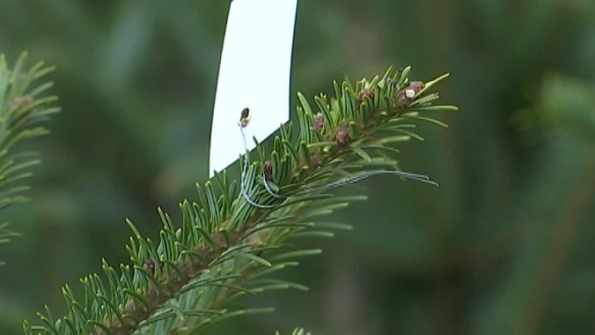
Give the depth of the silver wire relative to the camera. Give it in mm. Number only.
648
